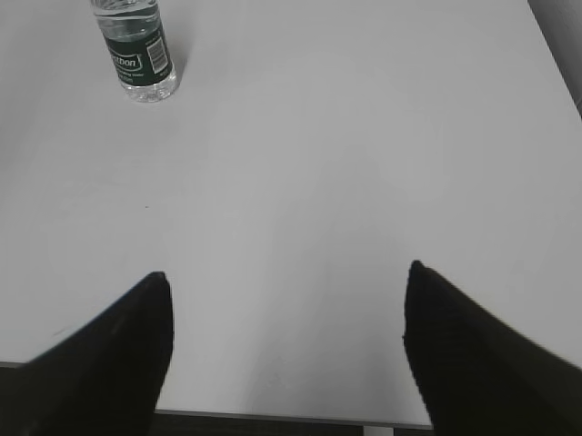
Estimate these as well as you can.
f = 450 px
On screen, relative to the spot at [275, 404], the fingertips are higher.
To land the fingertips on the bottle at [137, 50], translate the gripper 13.7 centimetres left, 2.7 centimetres up and 35.3 centimetres forward.
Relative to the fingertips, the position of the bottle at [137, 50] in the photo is higher.
